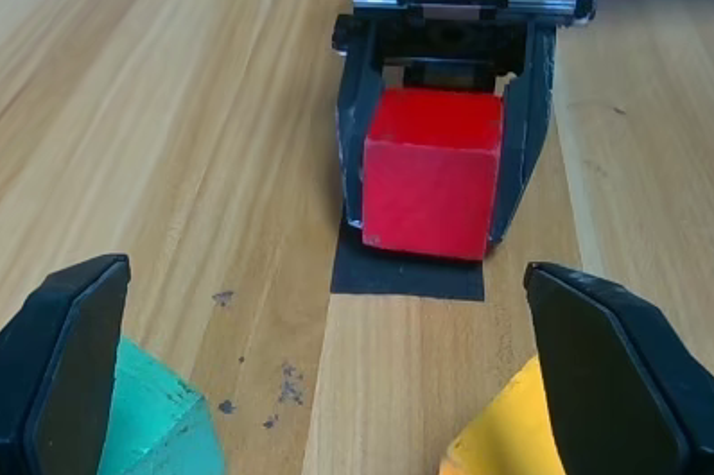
Q: If the green block at 160,468 is towed to the left on screen, is it being pulled toward the red block at 431,160?
A: No.
Q: Printing this photo line by line beginning at the top, would the red block at 431,160 start printing later than the green block at 160,468?
A: No.
Q: To get the red block at 431,160 sliding away from the green block at 160,468, which side of it do I hit, left or right, camera view?
A: Left.
Q: If the picture were mirrored top-to-bottom, would the green block at 160,468 then sit nearer the bottom edge than the red block at 431,160?
A: No.
